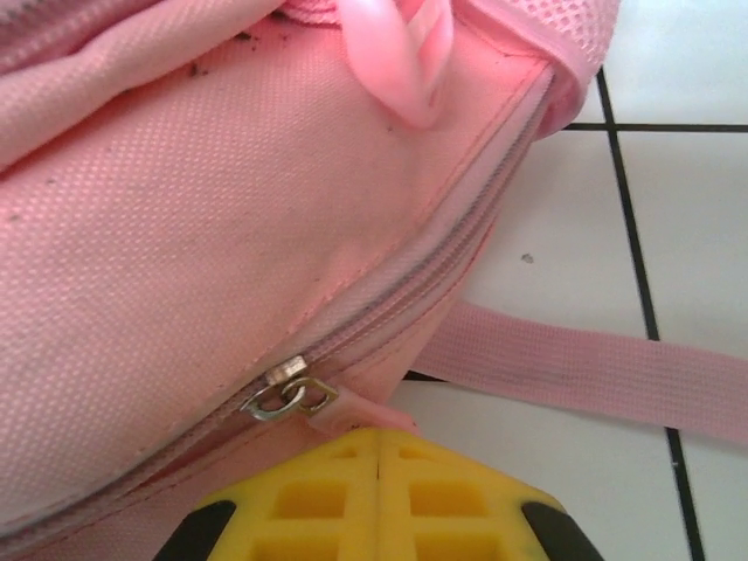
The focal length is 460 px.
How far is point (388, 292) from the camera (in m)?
0.085
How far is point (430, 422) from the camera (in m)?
0.136
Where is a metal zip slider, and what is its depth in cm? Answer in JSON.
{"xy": [284, 380], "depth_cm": 7.3}
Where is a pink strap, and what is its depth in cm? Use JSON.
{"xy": [663, 385], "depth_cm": 13.7}
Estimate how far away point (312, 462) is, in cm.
7.6
